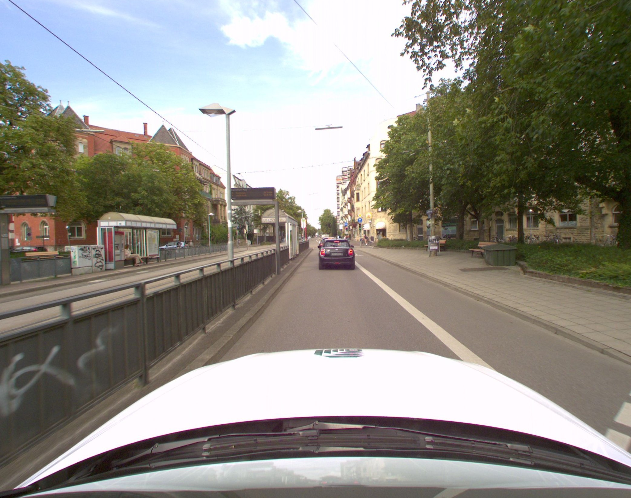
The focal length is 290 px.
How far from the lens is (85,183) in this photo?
30514 millimetres

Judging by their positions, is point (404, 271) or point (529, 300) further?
point (404, 271)

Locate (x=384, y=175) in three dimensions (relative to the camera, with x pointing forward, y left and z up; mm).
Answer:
(24665, -6051, 6280)

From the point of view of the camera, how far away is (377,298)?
712 cm

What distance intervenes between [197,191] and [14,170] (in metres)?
18.9

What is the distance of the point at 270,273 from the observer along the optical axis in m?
9.83

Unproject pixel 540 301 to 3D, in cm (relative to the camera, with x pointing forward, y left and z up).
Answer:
(597, -480, -109)

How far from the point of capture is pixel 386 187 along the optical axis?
3027 centimetres

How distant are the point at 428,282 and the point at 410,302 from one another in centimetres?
323

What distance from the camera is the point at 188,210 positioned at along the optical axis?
43415 mm

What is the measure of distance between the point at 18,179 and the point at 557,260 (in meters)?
34.8

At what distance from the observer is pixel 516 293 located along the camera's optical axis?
22.1 feet

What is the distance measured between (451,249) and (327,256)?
461 inches

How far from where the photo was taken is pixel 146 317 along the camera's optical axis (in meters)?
3.00

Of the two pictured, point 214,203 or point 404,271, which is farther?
point 214,203

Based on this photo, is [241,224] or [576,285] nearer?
[576,285]

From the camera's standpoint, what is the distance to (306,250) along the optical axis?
96.4 feet

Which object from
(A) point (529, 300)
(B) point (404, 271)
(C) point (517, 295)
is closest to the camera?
(A) point (529, 300)

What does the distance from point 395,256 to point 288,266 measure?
339 inches

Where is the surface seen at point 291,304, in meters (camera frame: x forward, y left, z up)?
(6.65, 0.52, -1.21)

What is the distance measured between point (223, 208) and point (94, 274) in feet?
195

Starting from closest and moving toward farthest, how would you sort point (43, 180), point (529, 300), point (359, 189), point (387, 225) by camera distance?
1. point (529, 300)
2. point (43, 180)
3. point (387, 225)
4. point (359, 189)

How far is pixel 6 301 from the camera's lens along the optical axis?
8.74 metres
